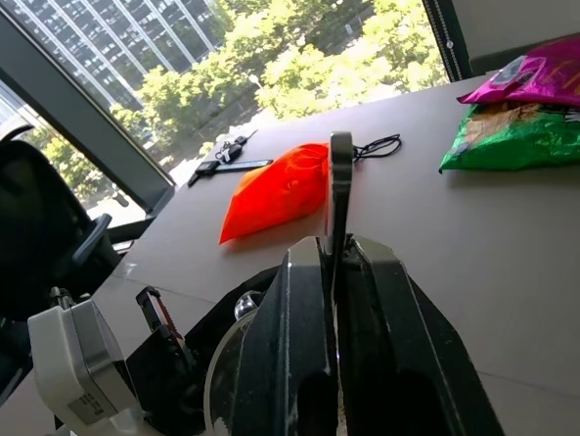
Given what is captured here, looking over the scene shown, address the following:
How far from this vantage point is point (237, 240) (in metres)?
0.537

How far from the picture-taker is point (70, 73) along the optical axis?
135.1 cm

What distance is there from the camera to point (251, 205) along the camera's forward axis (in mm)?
506

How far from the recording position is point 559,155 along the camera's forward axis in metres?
0.323

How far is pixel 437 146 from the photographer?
0.446 m

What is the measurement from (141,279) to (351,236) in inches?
23.97

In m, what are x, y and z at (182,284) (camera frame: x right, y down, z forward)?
(-0.150, 0.095, 0.539)

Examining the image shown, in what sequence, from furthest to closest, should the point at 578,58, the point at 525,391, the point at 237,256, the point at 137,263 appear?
the point at 137,263, the point at 237,256, the point at 578,58, the point at 525,391

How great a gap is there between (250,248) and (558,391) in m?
0.360

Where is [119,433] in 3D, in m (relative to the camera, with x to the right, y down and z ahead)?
(-0.075, 0.095, 0.168)

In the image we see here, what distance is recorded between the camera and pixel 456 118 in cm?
46.3

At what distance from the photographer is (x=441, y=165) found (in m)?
0.399

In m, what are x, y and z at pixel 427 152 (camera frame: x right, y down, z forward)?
(0.162, -0.076, 0.447)

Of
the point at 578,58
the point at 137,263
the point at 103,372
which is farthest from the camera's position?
the point at 137,263

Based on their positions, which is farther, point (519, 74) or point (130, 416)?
point (519, 74)

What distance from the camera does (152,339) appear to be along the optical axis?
20.2cm

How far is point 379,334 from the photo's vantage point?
63mm

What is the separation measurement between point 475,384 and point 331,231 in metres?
0.035

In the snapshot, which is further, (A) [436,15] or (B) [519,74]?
(A) [436,15]

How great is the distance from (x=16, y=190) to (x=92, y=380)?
1.058 metres

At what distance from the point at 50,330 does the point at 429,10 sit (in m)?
0.691

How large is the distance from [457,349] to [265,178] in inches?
17.48

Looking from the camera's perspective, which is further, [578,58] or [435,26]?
[435,26]
